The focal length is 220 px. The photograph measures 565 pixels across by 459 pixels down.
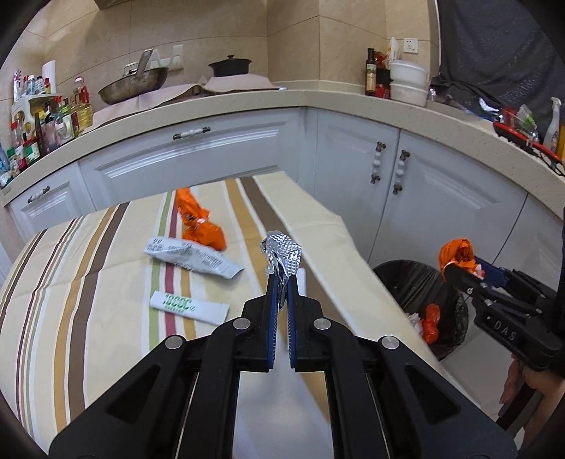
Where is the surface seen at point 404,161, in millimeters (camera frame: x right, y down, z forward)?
(286, -159, 442)

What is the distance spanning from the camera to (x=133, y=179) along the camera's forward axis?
551mm

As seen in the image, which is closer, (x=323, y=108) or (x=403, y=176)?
(x=403, y=176)

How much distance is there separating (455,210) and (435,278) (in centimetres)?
17.8

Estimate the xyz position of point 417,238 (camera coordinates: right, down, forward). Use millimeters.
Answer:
(349, 28, 490)

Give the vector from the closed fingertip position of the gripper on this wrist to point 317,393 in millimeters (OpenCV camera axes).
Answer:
(27, 95, 3)

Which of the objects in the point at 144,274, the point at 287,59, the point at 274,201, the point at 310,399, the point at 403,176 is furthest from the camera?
the point at 287,59

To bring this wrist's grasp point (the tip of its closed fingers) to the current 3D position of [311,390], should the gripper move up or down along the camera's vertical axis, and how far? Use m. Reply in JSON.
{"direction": "down", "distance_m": 0.093}

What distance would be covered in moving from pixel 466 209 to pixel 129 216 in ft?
2.269

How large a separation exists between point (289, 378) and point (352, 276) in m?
0.133

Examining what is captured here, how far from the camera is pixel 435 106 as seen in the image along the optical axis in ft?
2.251

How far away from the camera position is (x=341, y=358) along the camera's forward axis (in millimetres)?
61

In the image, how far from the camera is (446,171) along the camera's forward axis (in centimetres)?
36.5

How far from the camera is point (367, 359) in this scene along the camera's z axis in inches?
2.55

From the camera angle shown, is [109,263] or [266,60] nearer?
[109,263]

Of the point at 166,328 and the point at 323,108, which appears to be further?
the point at 323,108

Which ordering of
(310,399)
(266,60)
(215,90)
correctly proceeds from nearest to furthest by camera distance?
(310,399), (215,90), (266,60)

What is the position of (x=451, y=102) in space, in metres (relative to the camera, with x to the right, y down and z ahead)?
(0.729, -0.547, 0.615)

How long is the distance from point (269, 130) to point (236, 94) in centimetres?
18.7

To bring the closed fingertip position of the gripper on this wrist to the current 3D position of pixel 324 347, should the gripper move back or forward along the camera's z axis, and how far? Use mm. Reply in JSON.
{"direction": "back", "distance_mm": 59}

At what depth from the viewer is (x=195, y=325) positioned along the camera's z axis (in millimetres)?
183

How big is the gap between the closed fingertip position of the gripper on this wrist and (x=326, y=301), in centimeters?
9.6

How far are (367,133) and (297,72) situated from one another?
58.4 centimetres

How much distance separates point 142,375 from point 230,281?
0.182 metres

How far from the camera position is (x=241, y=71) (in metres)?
0.742

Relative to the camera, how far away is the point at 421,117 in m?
0.346

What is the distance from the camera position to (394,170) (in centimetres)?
49.4
